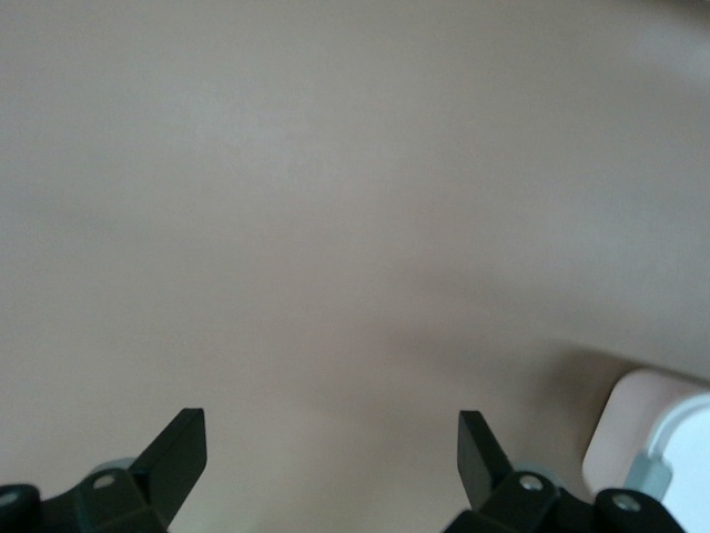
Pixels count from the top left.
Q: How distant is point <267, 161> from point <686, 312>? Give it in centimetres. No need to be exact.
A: They're about 61 cm apart.
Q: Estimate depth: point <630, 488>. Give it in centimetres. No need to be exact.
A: I'd say 47 cm.
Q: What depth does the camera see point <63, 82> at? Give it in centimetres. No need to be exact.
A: Somewhere near 58 cm.
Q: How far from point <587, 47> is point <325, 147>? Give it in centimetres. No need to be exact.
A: ~36 cm
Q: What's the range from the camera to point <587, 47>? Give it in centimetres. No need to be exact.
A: Point <587, 47> sits about 54 cm away.
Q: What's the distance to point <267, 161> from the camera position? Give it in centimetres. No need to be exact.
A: The depth is 58 cm.
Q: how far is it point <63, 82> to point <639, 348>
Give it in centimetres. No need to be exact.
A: roughly 88 cm
